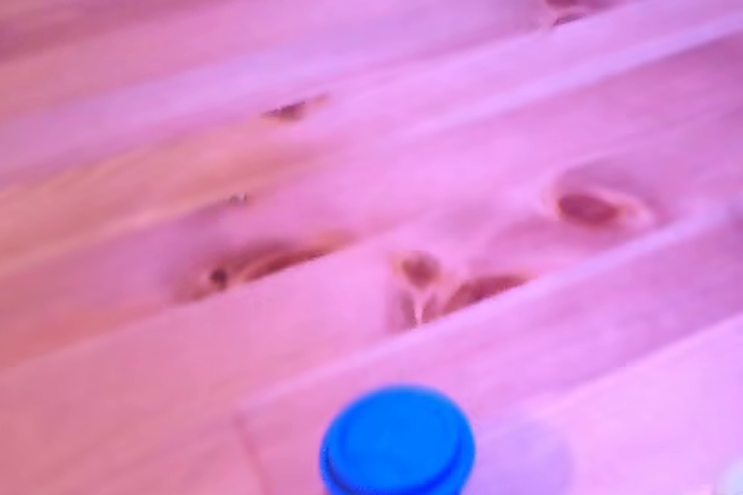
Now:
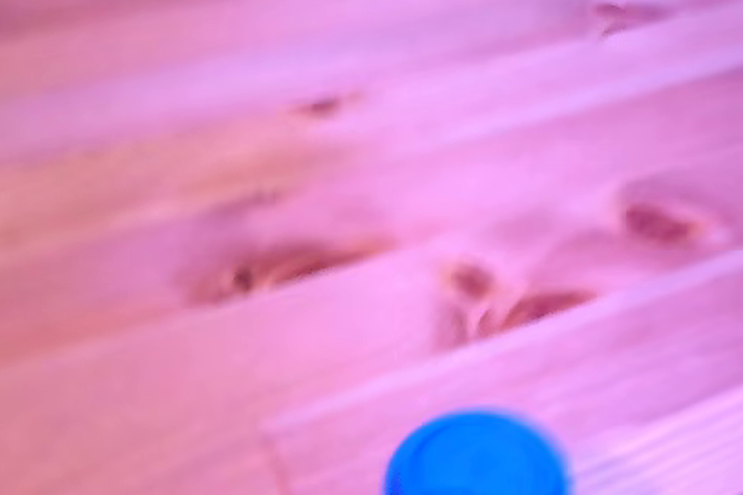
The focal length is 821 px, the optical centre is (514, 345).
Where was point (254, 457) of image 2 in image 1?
[229, 431]
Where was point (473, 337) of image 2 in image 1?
[420, 320]
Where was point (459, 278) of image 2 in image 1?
[408, 267]
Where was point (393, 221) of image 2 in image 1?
[351, 217]
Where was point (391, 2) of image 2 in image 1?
[355, 5]
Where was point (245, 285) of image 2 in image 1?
[221, 282]
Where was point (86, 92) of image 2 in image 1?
[79, 108]
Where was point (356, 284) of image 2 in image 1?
[318, 276]
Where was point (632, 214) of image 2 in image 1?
[567, 201]
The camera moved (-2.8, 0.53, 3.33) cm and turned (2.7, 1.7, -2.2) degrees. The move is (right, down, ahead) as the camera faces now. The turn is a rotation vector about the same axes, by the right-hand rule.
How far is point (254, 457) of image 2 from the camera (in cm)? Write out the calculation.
Same point in image 1: (229, 431)
Lens distortion: small
Corrected for the turn = (229, 431) rotated by (-2.7, -1.7, 2.2) degrees = (196, 460)
Shift in x = 196 − 254 = -58 px
Pixels from centre = 196 − 514 = -318 px
Depth = (focal length × move right − pixels from centre × move ahead) ÷ shift = (821 × (-2.8) − (-318) × 3.33) ÷ (-58) = (-2298.8 − (-1058.94)) ÷ (-58) = -1239.86 ÷ (-58) = 21.4 cm
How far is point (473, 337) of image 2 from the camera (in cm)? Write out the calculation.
Same point in image 1: (420, 320)
Lens distortion: small
Corrected for the turn = (420, 320) rotated by (-2.7, -1.7, 2.2) degrees = (396, 355)
Shift in x = 396 − 473 = -77 px
Pixels from centre = 396 − 514 = -118 px
Depth = (focal length × move right − pixels from centre × move ahead) ÷ shift = (821 × (-2.8) − (-118) × 3.33) ÷ (-77) = (-2298.8 − (-392.94)) ÷ (-77) = -1905.86 ÷ (-77) = 24.8 cm
